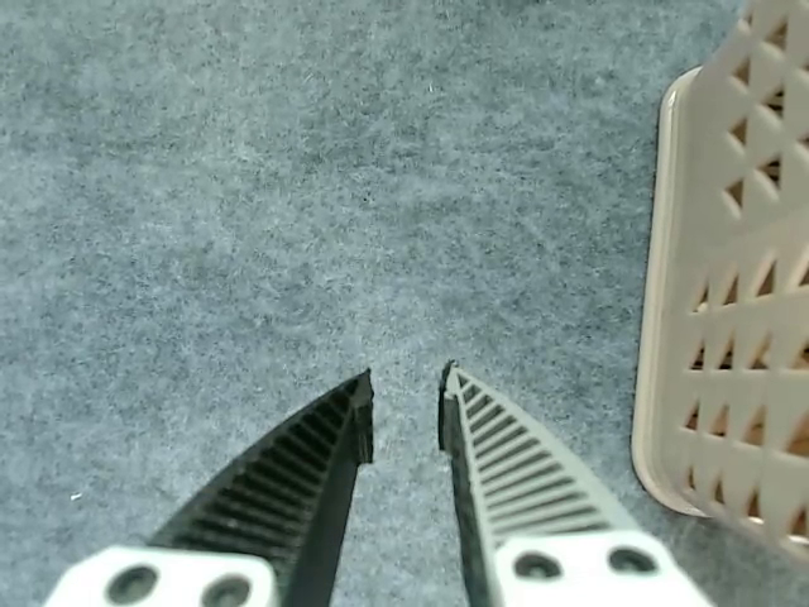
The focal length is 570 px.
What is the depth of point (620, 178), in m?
0.188
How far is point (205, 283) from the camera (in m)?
0.194
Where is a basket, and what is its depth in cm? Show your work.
Location: (733, 290)
Edge pixels: (720, 48), (720, 517)
Apparent size = 517 - 48 = 469 px
Real size ≈ 12.0 cm
Depth = focal length * real size / apparent size = 570 * 12.0 / 469 = 14.6 cm
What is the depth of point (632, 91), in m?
0.192
